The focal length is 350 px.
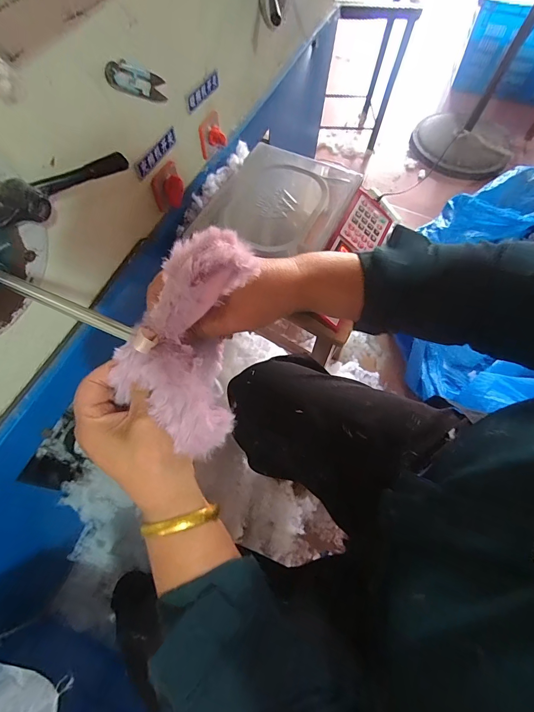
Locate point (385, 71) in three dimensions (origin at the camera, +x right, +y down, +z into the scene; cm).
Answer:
(44.7, -107.1, 132.1)

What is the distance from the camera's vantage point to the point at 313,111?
1352mm

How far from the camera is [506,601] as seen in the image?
16.6cm

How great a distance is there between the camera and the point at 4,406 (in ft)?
1.454

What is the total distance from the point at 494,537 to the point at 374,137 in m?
1.709

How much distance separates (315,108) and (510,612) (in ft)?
5.239

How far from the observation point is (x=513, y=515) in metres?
0.187

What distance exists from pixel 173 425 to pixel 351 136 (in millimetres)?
1700

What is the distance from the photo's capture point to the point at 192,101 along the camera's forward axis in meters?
0.556

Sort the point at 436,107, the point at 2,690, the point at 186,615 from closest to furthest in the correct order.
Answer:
the point at 186,615
the point at 2,690
the point at 436,107

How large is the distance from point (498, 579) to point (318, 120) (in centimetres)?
161.3

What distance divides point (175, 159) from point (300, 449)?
52.0cm

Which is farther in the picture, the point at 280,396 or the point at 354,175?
the point at 354,175

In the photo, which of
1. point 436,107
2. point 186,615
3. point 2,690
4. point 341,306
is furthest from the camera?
point 436,107

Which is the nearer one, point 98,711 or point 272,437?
point 272,437

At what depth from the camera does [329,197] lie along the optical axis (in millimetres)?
677

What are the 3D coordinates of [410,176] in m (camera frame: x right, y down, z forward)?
(0.616, -0.768, 1.503)

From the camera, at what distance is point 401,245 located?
316 mm

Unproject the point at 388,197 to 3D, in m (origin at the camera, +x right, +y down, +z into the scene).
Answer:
(0.465, -0.607, 1.345)

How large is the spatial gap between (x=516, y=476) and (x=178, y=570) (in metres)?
0.221

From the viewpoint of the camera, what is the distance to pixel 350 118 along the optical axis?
1.625m

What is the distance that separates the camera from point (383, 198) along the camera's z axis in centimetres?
132.8

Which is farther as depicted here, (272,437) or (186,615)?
(272,437)
